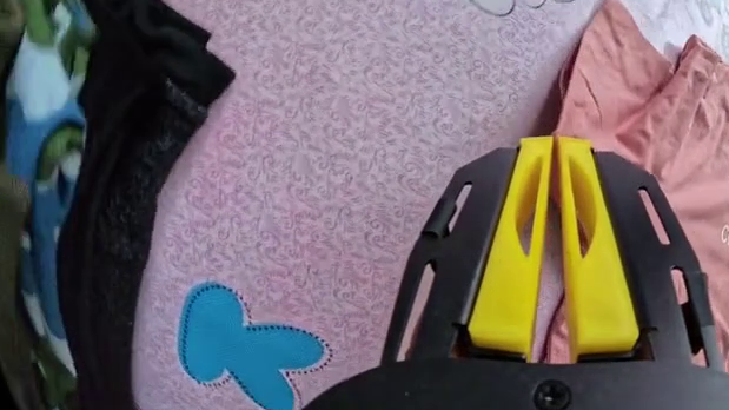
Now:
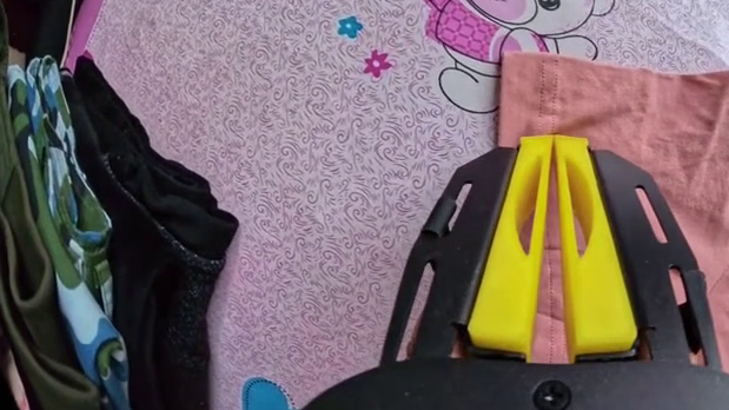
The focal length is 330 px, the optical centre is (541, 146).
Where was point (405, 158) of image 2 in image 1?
[429, 36]
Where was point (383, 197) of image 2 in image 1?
[404, 65]
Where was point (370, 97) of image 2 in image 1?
out of view
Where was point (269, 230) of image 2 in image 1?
[270, 87]
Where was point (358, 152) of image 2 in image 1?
[386, 23]
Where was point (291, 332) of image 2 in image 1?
[268, 212]
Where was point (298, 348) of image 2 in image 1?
[273, 232]
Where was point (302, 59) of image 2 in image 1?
out of view
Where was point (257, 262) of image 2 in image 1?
[245, 123]
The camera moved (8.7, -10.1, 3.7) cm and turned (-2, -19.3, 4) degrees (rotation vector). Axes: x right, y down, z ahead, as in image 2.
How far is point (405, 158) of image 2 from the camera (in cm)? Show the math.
Match in image 1: (429, 36)
Lens distortion: too large to triangulate
Estimated depth: about 22.2 cm
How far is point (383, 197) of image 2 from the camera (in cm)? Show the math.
Match in image 1: (404, 65)
Lens distortion: too large to triangulate
Estimated depth: about 21.8 cm
